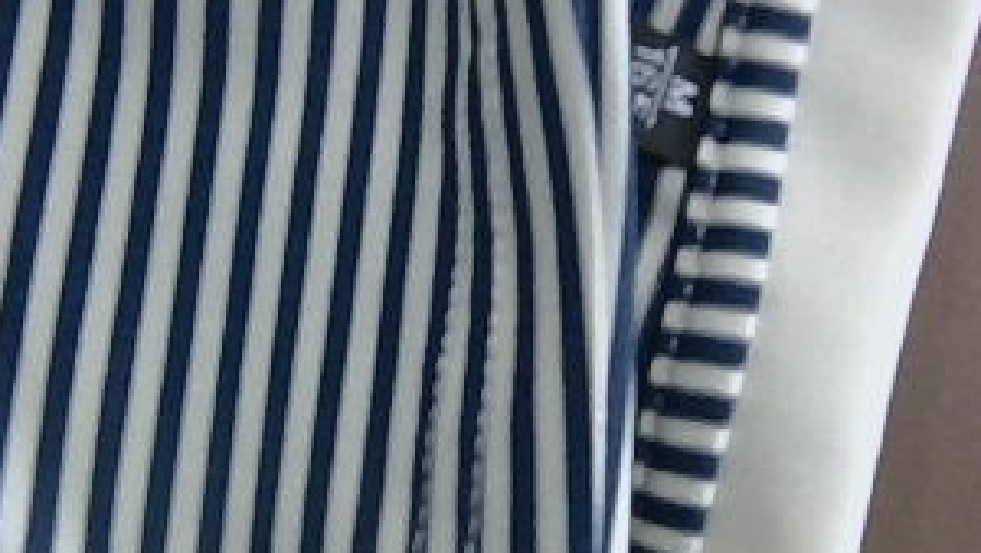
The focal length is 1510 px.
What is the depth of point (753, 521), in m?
0.180
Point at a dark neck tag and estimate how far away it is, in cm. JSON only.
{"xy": [668, 73], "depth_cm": 18.1}
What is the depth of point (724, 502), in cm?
18.0
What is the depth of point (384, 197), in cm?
17.9
